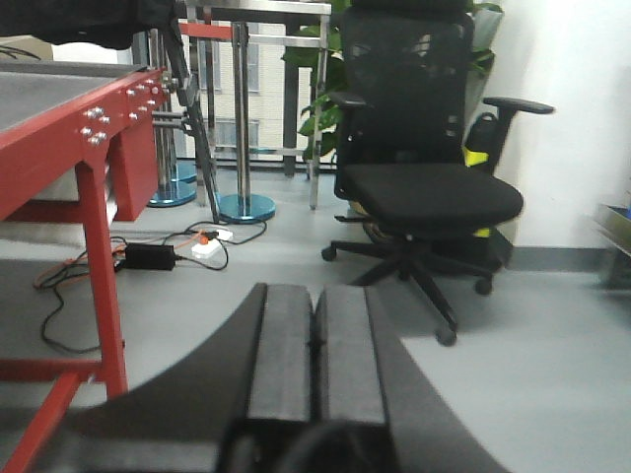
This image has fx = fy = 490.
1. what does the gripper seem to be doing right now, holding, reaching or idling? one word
idling
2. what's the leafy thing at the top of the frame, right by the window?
a green plant
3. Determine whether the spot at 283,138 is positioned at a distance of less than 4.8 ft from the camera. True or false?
false
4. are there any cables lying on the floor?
Yes, there are cables on the floor at the left.
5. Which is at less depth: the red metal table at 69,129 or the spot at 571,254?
the red metal table at 69,129
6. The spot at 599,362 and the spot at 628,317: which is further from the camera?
the spot at 628,317
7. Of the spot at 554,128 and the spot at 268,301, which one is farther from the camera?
the spot at 554,128
